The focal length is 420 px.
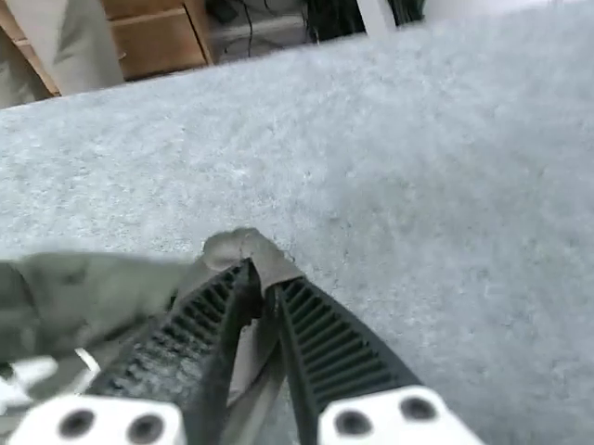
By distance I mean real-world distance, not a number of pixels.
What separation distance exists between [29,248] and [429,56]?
374 millimetres

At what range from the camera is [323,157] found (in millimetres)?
341

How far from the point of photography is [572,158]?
309 millimetres

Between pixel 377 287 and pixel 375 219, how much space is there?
5.2 cm

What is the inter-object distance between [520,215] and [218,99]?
10.24 inches

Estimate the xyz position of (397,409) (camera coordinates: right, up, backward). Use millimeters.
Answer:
(19, -35, -77)

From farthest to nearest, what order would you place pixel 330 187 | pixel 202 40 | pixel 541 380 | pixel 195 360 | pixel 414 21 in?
pixel 202 40
pixel 414 21
pixel 330 187
pixel 541 380
pixel 195 360

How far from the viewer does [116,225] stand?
13.86 inches

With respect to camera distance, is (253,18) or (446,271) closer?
(446,271)

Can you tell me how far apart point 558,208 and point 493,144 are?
0.213 ft

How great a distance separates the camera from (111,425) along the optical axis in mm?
73

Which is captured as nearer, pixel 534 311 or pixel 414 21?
pixel 534 311

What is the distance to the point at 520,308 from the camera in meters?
0.29

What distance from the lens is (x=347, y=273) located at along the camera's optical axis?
1.016 feet

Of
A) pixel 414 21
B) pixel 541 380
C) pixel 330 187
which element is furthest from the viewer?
pixel 414 21

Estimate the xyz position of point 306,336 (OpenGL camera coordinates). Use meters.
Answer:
(0.004, -0.029, -0.102)

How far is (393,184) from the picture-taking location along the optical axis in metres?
0.33

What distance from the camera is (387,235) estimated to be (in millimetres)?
314

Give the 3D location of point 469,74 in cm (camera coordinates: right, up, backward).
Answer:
(14.4, 11.5, -34.3)

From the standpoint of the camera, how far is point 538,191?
307 mm

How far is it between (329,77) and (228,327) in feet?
0.98

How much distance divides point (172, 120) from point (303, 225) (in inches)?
6.11

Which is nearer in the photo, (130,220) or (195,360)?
(195,360)
